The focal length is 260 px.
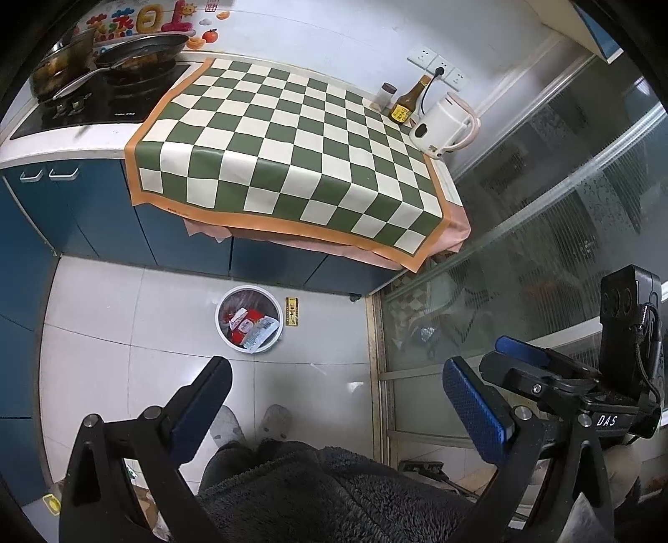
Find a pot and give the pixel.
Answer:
[54,70]

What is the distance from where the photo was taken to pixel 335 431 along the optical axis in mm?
1080

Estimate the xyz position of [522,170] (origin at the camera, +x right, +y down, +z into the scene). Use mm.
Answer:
(643, -391, 645)

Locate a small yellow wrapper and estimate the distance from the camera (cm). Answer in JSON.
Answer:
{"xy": [293, 311], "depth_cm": 123.2}

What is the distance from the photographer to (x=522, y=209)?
653 mm

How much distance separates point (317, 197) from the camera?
0.589 m

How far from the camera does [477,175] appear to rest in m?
0.834

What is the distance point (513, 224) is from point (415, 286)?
0.582 meters

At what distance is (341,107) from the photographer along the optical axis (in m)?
0.720

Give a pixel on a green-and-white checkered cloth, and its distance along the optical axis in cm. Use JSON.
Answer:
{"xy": [292, 154], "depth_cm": 52.7}

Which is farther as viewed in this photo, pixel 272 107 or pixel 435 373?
pixel 435 373

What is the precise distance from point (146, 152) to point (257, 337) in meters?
0.683

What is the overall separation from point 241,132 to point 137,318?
91.5 centimetres

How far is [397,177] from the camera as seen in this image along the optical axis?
65.6 cm

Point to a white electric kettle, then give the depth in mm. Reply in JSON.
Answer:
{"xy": [442, 125], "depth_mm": 688}

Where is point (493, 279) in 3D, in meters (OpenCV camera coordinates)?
(0.547, -0.014, 0.767)

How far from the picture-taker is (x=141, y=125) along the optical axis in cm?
38.8

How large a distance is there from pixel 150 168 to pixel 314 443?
1.201 meters

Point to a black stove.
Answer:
(96, 104)

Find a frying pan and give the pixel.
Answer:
(141,48)

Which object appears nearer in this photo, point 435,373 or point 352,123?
point 352,123

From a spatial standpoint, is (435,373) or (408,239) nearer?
(408,239)

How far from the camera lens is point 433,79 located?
0.706m
